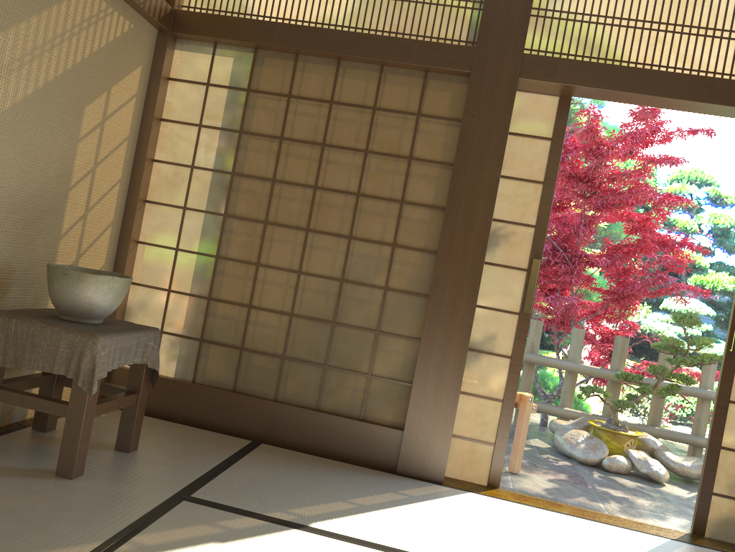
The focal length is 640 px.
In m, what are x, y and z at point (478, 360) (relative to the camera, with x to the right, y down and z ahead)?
(0.63, 0.48, 3.62)

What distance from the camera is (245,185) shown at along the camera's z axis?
374 cm

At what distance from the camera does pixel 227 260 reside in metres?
3.75

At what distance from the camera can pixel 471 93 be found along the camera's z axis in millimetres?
3465

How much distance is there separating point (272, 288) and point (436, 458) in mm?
1325

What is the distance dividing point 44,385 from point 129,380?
1.32ft

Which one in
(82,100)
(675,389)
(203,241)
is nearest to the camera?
(82,100)

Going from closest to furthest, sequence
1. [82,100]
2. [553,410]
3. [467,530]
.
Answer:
[467,530] < [82,100] < [553,410]

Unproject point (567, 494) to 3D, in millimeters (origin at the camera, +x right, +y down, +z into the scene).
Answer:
(1274, 1392, 4055)

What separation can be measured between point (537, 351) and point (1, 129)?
15.8 ft

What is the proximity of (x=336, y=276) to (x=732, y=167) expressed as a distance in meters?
7.86

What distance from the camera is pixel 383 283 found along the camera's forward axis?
3603mm

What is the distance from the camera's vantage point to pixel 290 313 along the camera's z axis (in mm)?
3680

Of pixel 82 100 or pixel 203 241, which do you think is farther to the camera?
pixel 203 241

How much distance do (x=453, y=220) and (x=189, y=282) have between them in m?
1.59

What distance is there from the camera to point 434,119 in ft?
11.8

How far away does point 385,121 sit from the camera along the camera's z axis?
363 centimetres

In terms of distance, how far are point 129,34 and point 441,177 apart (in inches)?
74.1

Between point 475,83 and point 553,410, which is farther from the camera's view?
point 553,410

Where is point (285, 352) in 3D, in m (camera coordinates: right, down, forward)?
(-0.47, 0.44, 3.67)

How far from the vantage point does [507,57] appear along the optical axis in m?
3.44

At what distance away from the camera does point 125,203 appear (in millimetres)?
3753

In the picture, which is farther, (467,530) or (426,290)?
(426,290)
